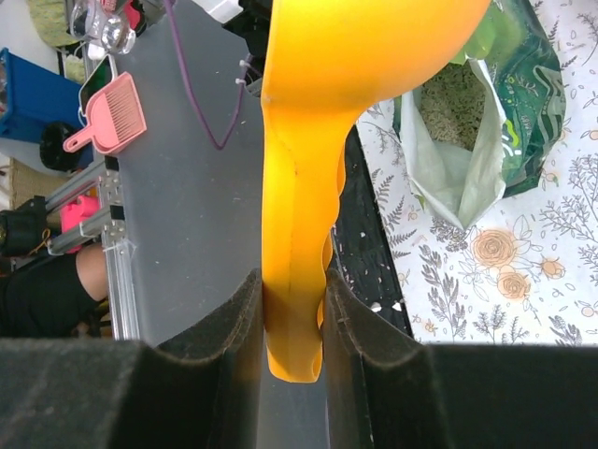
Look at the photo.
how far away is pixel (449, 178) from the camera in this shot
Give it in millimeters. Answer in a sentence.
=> From where the picture was taken, pixel (449, 178) is about 296 mm away.
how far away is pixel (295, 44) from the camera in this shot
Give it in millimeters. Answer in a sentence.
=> From where the picture was taken, pixel (295, 44) is about 74 mm away.
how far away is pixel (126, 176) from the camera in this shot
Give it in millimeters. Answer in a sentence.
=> From where the picture was taken, pixel (126, 176) is about 743 mm away.
